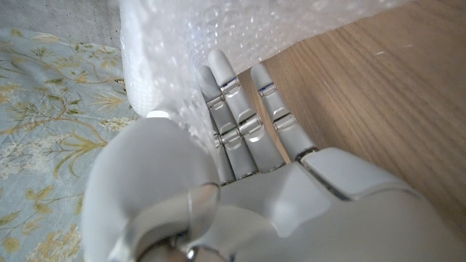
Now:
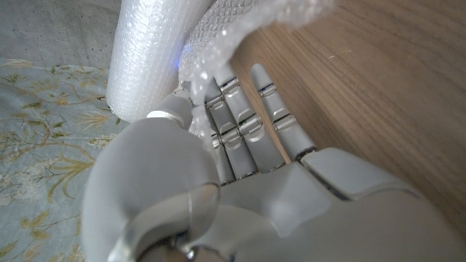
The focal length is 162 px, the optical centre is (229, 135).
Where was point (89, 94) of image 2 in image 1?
[108, 75]
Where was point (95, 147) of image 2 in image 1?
[105, 128]
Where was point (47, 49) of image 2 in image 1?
[75, 27]
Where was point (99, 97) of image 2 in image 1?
[116, 80]
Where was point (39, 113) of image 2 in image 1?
[59, 90]
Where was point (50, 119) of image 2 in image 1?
[68, 96]
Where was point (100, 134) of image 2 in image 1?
[112, 116]
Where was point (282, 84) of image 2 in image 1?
[307, 85]
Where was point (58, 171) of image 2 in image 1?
[67, 147]
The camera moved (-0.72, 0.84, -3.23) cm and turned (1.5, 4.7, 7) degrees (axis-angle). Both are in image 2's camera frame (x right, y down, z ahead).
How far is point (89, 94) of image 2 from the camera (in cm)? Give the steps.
In image 1: (108, 75)
Lens distortion: small, but non-square pixels can throw off triangulation
Depth ≈ 66.6 cm
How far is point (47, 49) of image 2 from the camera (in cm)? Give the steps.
In image 1: (75, 27)
Lens distortion: small, but non-square pixels can throw off triangulation
Depth ≈ 74.9 cm
